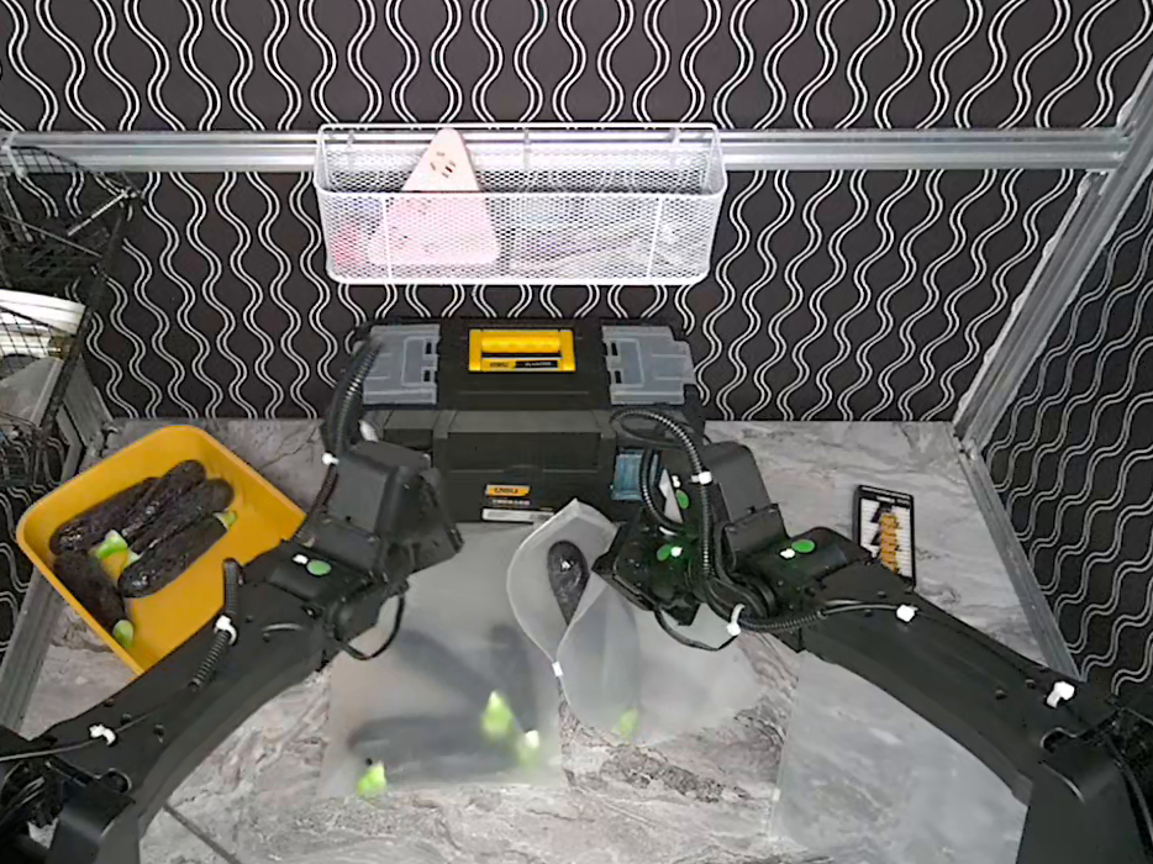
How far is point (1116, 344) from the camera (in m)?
0.983
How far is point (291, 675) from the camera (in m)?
0.589
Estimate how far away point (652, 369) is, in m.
1.038
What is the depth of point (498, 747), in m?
0.912
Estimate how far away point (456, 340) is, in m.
1.070
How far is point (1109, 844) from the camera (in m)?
0.451
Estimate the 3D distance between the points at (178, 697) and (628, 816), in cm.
53.3
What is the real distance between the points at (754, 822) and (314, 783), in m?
0.433
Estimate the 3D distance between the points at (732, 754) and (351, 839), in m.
0.392
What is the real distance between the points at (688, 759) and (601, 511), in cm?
27.1
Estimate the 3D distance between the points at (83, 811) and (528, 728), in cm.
55.1
